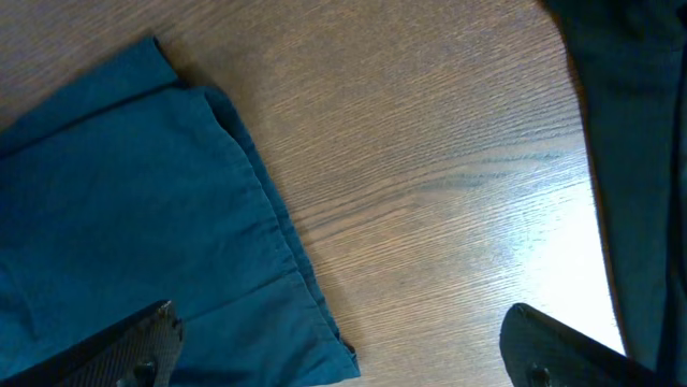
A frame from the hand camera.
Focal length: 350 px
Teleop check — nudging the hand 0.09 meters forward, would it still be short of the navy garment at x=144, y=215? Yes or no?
Yes

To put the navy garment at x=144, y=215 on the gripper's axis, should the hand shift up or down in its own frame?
Move down.

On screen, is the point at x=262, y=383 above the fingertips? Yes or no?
No.

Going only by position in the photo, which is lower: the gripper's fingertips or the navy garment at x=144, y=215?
In the photo, the gripper's fingertips appear lower than the navy garment at x=144, y=215.

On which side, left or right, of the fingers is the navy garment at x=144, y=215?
Left, judging by the image.

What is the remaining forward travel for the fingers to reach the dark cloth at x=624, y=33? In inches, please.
About 5.7 inches.

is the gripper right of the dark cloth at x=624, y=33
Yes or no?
No

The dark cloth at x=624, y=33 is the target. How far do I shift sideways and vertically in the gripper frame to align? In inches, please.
It's 6.3 inches right and 2.8 inches up in the gripper's frame.

